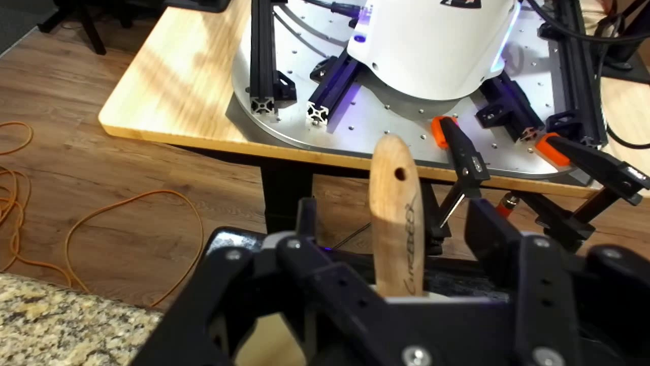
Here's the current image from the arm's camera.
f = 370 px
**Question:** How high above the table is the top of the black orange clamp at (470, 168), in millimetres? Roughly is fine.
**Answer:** 43 millimetres

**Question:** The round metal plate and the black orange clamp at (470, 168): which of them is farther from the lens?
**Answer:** the round metal plate

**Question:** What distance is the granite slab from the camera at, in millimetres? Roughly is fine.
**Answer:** 308 millimetres

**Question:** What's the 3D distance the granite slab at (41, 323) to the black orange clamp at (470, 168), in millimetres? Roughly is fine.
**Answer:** 393 millimetres

